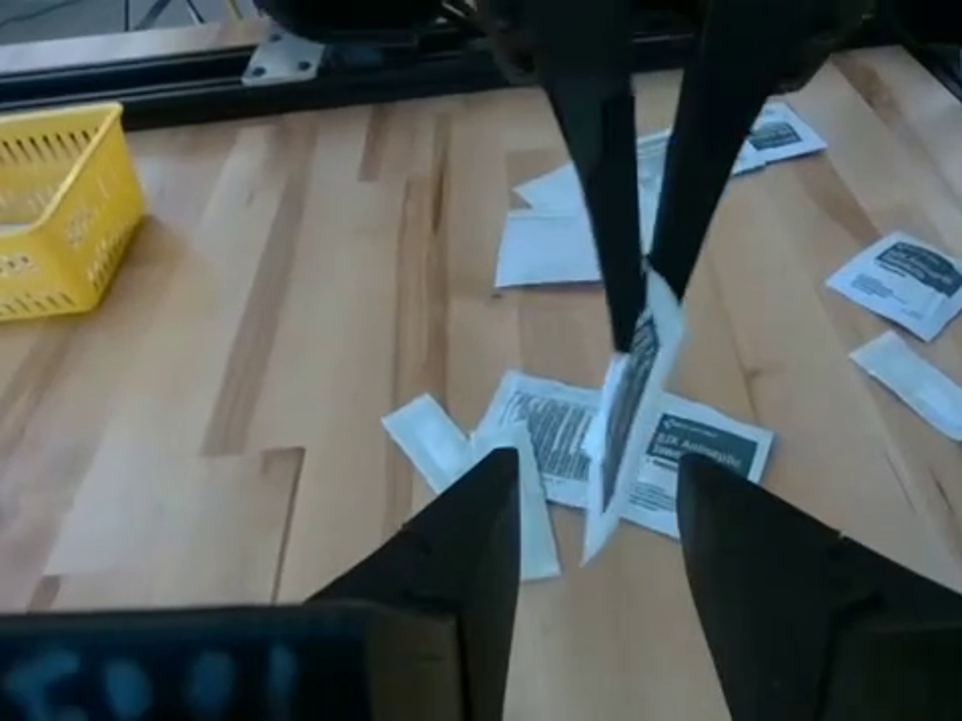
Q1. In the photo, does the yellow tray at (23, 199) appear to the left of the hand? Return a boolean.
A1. True

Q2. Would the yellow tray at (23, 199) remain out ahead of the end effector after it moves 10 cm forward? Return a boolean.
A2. True

